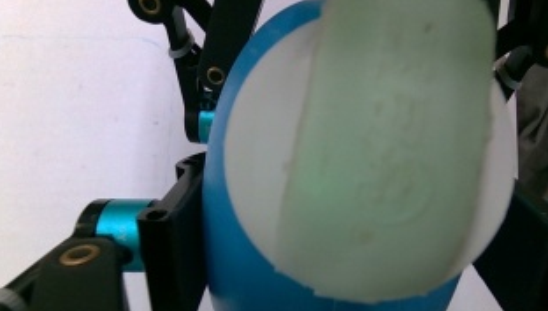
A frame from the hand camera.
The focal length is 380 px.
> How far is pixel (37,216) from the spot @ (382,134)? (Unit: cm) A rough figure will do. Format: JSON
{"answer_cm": 35}
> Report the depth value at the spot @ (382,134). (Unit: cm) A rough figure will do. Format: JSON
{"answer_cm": 5}
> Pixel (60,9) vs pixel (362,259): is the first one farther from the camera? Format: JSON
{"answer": true}
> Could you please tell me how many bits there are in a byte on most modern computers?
Eight bits
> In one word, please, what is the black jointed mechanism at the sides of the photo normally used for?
Gripping
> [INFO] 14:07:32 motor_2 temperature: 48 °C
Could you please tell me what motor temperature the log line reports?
48 °C
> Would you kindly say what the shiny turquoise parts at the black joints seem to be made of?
They seem to be made of coloured metal.
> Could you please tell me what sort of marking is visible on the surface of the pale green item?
Faint embossed-looking marks
